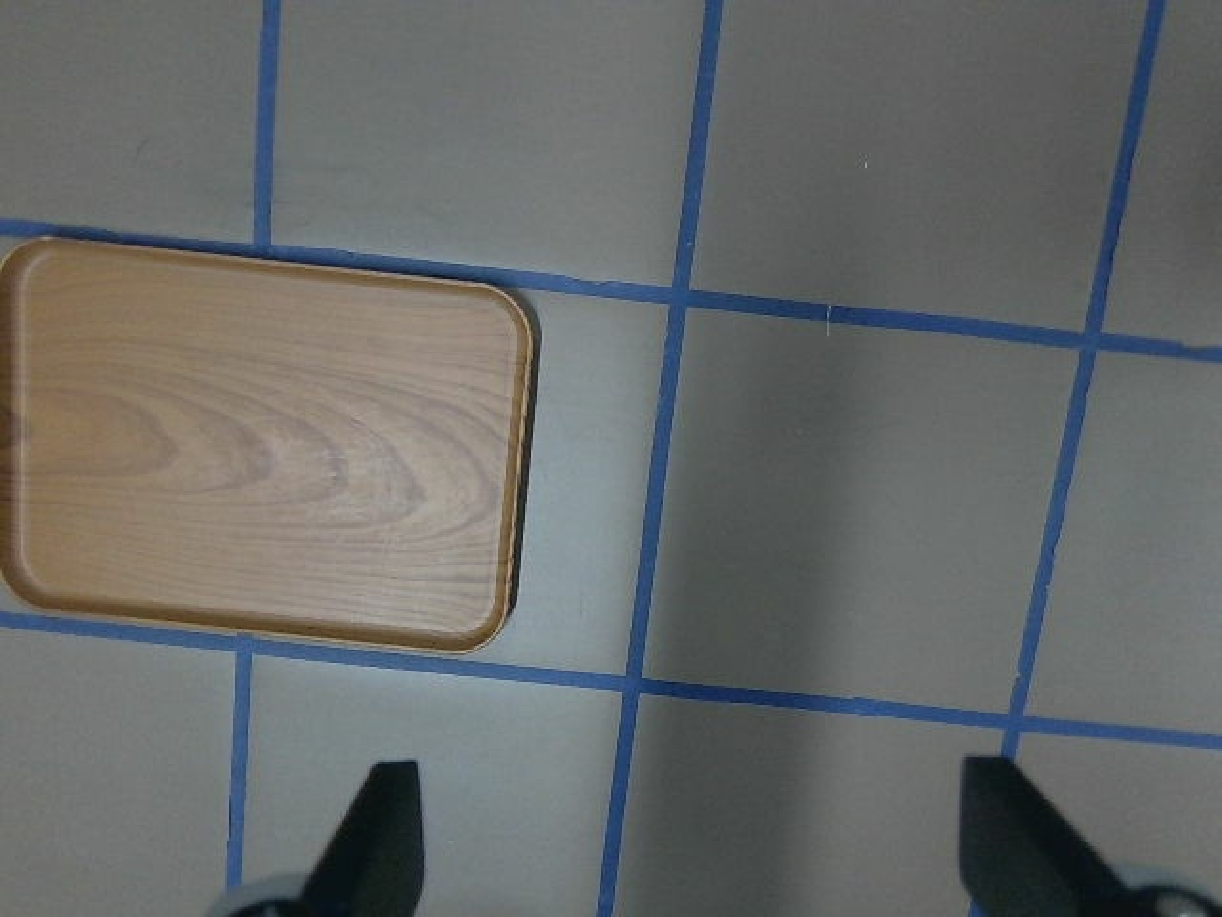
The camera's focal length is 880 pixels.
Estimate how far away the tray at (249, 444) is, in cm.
53.4
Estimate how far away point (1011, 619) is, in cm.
54.4
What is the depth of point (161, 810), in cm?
56.6
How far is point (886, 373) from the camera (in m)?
0.519
